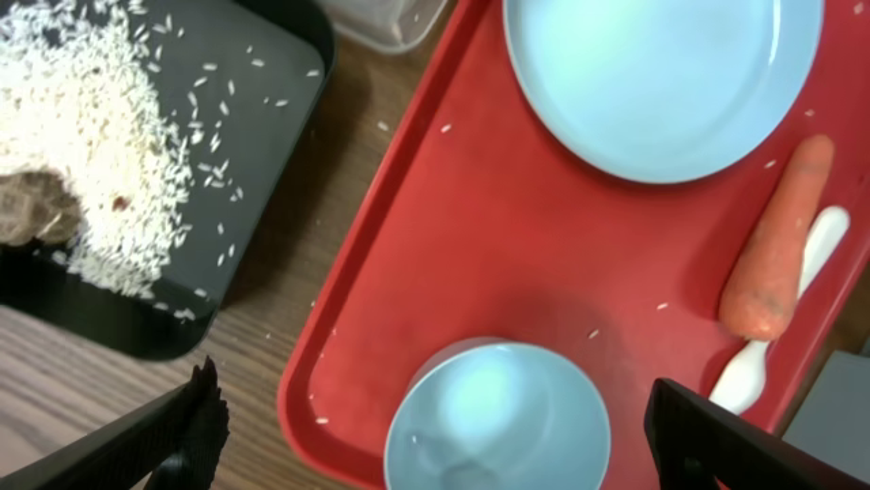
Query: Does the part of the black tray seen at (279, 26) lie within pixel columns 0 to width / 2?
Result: Yes.
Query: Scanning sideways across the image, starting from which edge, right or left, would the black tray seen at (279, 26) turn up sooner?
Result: Left.
